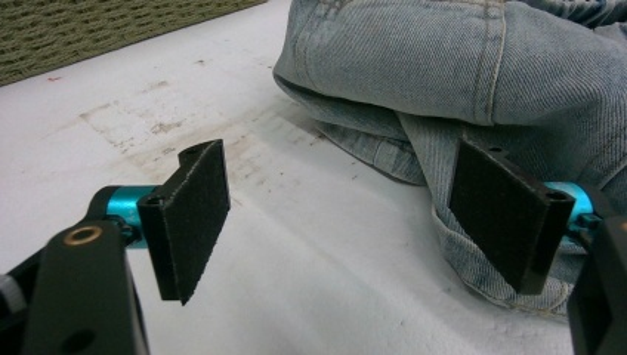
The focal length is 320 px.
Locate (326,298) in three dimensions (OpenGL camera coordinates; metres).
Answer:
(0.006, -0.053, -0.141)

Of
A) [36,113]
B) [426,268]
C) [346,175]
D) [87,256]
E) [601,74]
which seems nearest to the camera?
[87,256]

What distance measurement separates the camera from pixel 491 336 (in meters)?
0.128

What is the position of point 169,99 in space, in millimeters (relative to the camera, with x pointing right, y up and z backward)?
(-120, 66, -269)

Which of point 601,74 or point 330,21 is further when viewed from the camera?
point 330,21

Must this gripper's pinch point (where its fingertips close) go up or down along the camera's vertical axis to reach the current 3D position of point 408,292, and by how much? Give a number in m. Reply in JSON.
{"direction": "down", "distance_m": 0.042}

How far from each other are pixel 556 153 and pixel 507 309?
7.1 centimetres

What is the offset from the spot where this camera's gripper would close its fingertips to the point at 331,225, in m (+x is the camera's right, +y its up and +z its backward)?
(0.001, -0.017, -0.058)

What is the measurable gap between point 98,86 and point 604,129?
354 mm

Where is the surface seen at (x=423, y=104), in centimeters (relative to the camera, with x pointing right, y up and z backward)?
(5.3, 3.5, -15.1)

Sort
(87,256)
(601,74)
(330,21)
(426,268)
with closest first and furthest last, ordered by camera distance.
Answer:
(87,256) → (601,74) → (426,268) → (330,21)

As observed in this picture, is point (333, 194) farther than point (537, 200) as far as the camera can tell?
Yes

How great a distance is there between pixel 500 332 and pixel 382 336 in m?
0.048

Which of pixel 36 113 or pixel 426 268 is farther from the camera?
pixel 36 113

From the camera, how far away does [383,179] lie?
0.634 ft

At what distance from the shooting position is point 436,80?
14.0 cm

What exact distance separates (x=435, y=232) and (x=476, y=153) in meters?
0.079

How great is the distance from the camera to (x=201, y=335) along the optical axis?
5.17 inches

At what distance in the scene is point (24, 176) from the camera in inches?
8.05

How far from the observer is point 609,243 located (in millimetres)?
64

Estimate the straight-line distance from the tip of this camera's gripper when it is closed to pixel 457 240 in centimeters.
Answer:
6.0

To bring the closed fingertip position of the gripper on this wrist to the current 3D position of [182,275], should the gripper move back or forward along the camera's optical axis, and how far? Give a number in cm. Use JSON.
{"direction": "back", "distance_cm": 3.2}

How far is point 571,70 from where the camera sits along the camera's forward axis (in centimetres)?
11.8

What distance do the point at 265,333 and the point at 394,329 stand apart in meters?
0.053

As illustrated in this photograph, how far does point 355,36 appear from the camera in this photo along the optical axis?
0.157 metres

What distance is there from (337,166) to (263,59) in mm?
174

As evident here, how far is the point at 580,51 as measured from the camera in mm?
119
